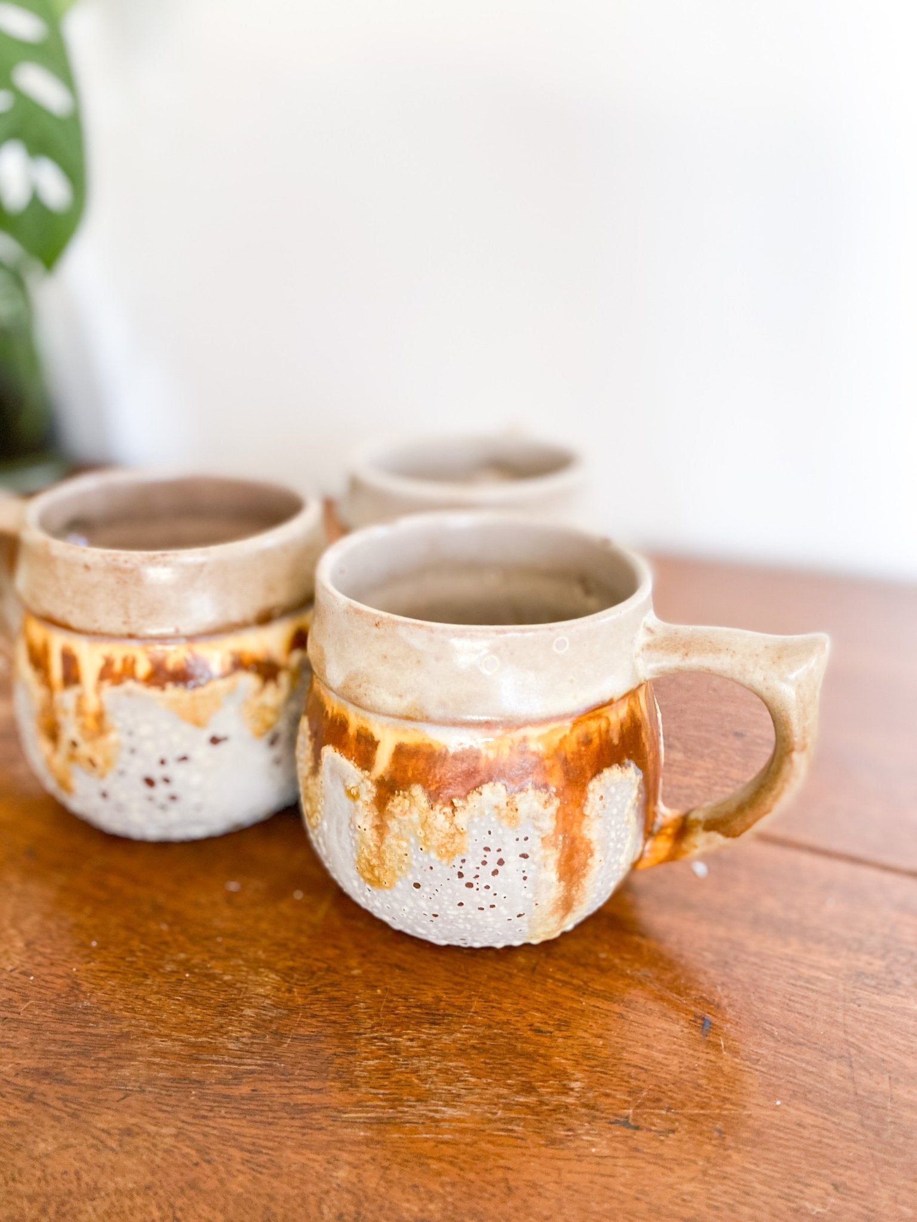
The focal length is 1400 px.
### If you measured straight from the mug lip @ (472,522) to the ceramic mug @ (514,726) with a ruler, what would you get in mm?
83

### In the real world, how wide is the ceramic mug @ (514,726) in mm?
117

### So how long's the mug lip @ (472,522) in mm?
83

### For the mug lip @ (472,522) and the ceramic mug @ (514,726), whose distance to the camera is larger?
mug lip

